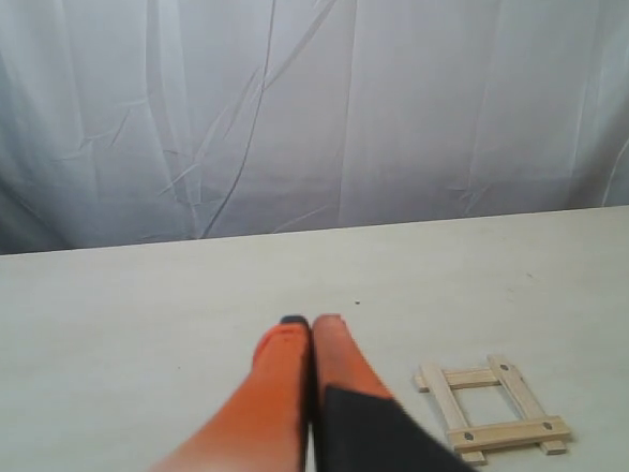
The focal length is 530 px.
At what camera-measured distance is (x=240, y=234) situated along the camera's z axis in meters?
0.944

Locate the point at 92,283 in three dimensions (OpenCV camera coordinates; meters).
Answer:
(-0.268, 0.057, 0.642)

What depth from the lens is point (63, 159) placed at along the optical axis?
814 millimetres

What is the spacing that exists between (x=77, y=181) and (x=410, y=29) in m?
0.579

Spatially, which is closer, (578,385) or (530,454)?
(530,454)

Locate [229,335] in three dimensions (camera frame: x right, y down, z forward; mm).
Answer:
(-91, 106, 571)

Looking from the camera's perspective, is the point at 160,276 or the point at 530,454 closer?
the point at 530,454

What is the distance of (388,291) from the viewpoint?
675 millimetres

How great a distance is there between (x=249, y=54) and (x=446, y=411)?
1.844ft

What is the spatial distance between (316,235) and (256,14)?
335 mm

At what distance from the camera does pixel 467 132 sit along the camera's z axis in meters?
0.953

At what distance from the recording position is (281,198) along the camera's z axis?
0.927 metres

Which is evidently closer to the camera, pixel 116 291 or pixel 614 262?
pixel 116 291

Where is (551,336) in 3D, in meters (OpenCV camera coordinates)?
(0.270, 0.114, 0.617)

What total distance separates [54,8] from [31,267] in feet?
1.139

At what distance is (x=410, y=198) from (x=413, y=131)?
0.457 feet

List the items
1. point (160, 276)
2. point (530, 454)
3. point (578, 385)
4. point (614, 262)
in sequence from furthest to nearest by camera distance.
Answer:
point (614, 262)
point (160, 276)
point (578, 385)
point (530, 454)

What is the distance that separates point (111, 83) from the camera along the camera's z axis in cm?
76.4

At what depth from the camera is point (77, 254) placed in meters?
0.702

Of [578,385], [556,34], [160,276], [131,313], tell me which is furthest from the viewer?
[556,34]

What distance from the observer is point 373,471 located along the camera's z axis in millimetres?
64

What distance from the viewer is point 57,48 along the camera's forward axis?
0.727m

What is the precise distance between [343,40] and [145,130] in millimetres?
337
